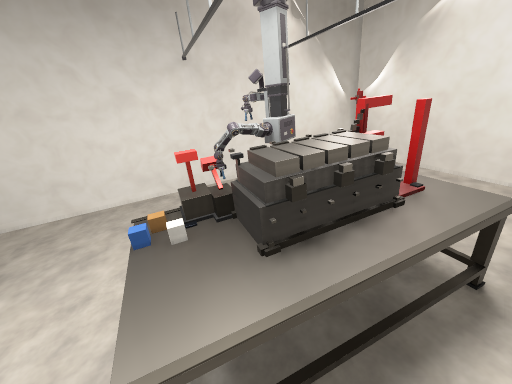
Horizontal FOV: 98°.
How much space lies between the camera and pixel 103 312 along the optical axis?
2.045 meters

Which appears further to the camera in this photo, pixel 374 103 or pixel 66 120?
pixel 66 120

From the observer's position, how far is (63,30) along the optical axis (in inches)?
129.16

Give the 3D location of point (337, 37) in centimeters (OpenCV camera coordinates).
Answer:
(183.5, -347.8, 504.6)

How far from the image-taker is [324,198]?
140.7 centimetres

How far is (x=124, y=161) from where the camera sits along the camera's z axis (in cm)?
413.3

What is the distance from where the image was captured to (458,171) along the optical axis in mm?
4014

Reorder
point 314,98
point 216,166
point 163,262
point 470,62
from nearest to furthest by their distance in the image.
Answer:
point 163,262, point 216,166, point 470,62, point 314,98

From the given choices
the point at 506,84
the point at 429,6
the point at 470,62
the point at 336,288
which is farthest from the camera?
the point at 429,6

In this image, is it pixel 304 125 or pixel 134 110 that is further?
pixel 304 125

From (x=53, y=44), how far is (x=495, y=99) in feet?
21.682

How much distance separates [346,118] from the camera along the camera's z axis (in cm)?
587.3

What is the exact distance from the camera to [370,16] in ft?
15.691

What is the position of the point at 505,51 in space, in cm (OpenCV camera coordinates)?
(351.4, -197.9, 315.7)

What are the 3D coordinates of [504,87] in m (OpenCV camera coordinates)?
(3.603, -1.515, 3.250)

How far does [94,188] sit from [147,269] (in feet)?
11.934

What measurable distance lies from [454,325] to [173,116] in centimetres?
462.7

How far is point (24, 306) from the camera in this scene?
2.208 meters

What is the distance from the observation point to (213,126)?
4575 millimetres

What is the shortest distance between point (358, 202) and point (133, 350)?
1.471 meters

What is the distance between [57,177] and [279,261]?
4379mm

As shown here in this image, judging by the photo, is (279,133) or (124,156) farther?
(124,156)

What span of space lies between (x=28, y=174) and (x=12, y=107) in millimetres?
1023
